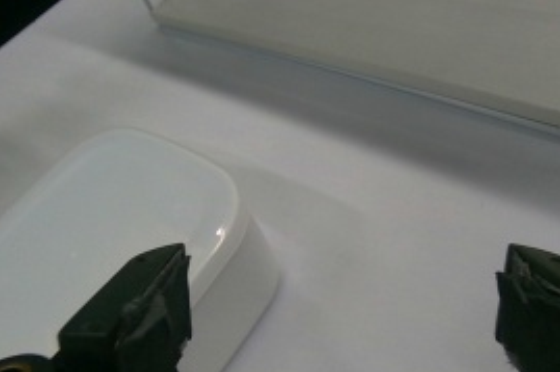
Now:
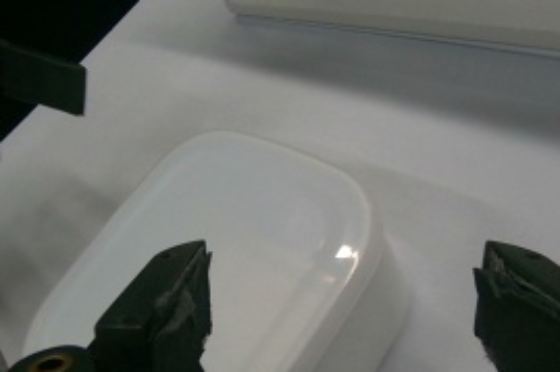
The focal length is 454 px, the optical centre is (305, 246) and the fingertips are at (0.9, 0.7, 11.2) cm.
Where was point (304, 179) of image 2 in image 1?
[190, 173]
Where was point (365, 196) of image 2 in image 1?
[236, 188]
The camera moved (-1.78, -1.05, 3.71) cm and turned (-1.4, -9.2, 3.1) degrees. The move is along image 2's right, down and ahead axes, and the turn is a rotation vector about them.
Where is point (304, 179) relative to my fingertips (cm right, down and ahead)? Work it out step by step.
Same point in image 1: (190, 173)
Lens distortion: small
Without the rotation = (190, 173) rotated by (1.4, 9.2, -3.1) degrees = (261, 168)
Disparity in x = 261 - 304 = -43 px
Pixels from centre = 261 - 305 = -44 px
Depth = (focal length * move right - pixels from centre * move ahead) / disparity = (454 * (-1.78) - (-44) * 3.71) / (-43) = (-808.12 - (-163.24)) / (-43) = -644.88 / (-43) = 15.0 cm
Right of the camera = (x - centre x) * depth / focal length = (304 - 305) * 15.0 / 454 = 0.0 cm
Down from the camera = (y - centre y) * depth / focal length = (179 - 246) * 15.0 / 454 = -2.2 cm
From the fingertips = (right, down, depth) - fingertips = (0.0, -2.2, 15.0) - (0.9, 0.7, 11.2) = (-0.9, -2.9, 3.8) cm
Between the fingers? no
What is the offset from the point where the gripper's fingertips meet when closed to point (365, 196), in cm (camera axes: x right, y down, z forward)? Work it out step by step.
Same point in image 1: (236, 188)
Lens distortion: small
Without the rotation = (236, 188) rotated by (1.4, 9.2, -3.1) degrees = (306, 179)
Disparity in x = 306 - 365 = -59 px
Pixels from centre = 306 - 305 = 1 px
Depth = (focal length * move right - pixels from centre * move ahead) / disparity = (454 * (-1.78) - 1 * 3.71) / (-59) = (-808.12 - 3.71) / (-59) = -811.83 / (-59) = 13.8 cm
Right of the camera = (x - centre x) * depth / focal length = (365 - 305) * 13.8 / 454 = 1.8 cm
Down from the camera = (y - centre y) * depth / focal length = (196 - 246) * 13.8 / 454 = -1.5 cm
From the fingertips = (right, down, depth) - fingertips = (1.8, -1.5, 13.8) - (0.9, 0.7, 11.2) = (0.9, -2.2, 2.6) cm
Between the fingers? no
